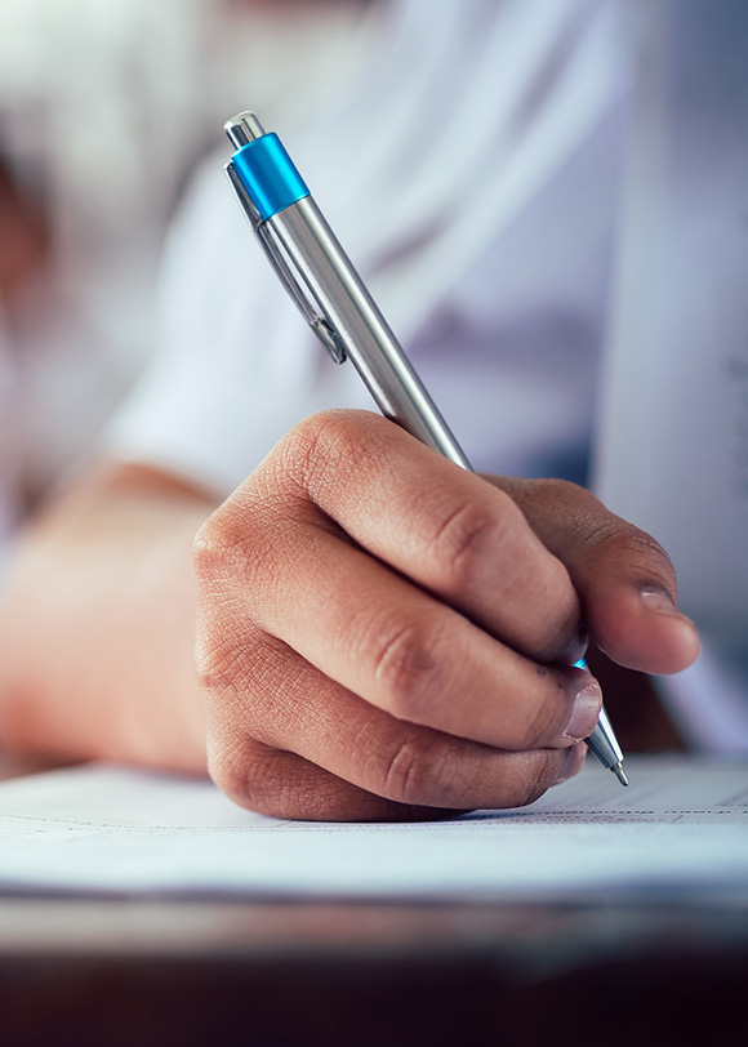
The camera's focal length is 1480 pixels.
I'm trying to figure out if the pen clip @ [286, 270] or the spot at pixel [458, 552] is closer to the camera. Which? The spot at pixel [458, 552]
Depth estimate for the ballpoint pen @ [343, 308], please. In inches, please. 10.0 in
Distance of the spot at pixel [559, 591] from the lens? In inches, please. 9.1 in
dist the pen clip @ [286, 270] to the ballpoint pen @ [343, 308]? In inches, please. 0.8 in
Compute the norm of the vector from the spot at pixel [458, 552] to the spot at pixel [559, 591]. In inches, please. 0.7 in
